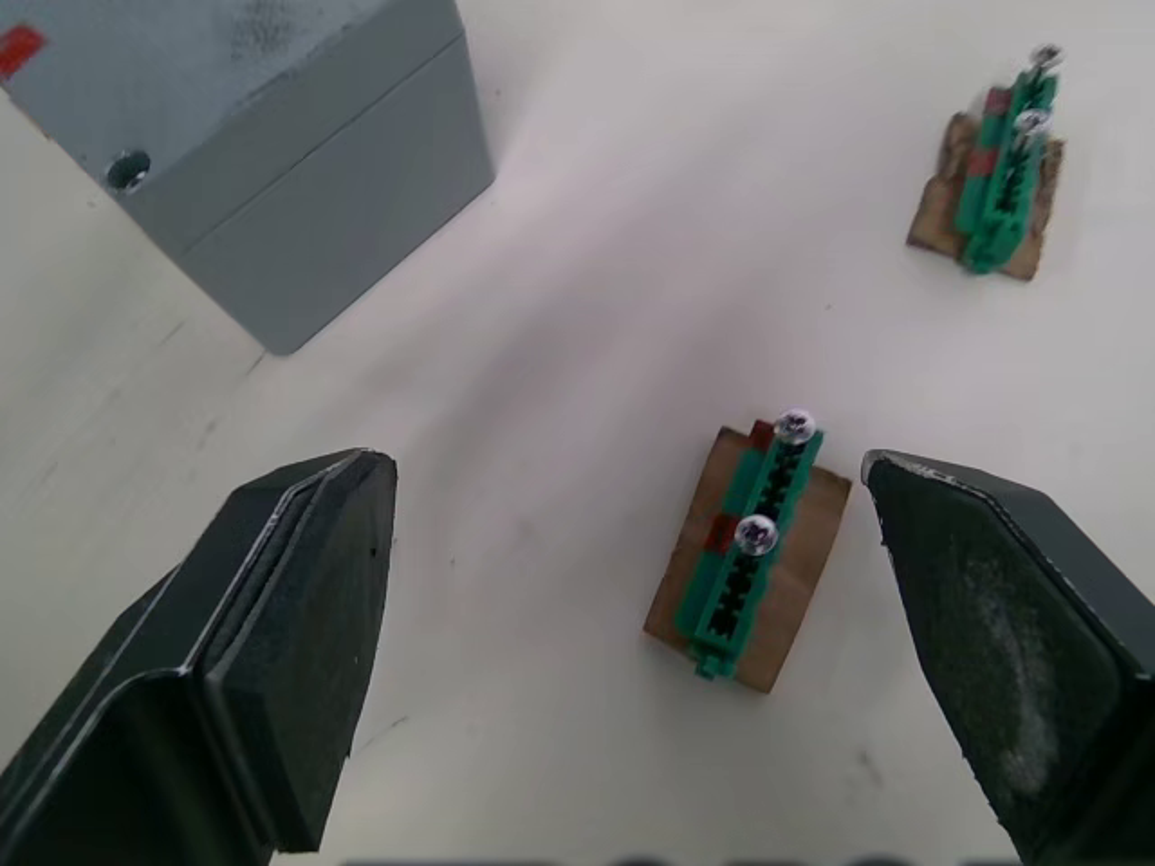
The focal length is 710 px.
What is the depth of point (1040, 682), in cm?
6.5
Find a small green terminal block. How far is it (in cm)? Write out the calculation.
Pixel: (740, 554)
Edge pixels: (696, 668), (794, 410)
Apparent size = √((794 - 696)² + (668 - 410)²) = 276 px
True size ≈ 5.0 cm
Distance from the camera = focal length × true size / apparent size = 710 × 5.0 / 276 = 12.9 cm
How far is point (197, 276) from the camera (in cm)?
13.0
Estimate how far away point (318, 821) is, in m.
0.07
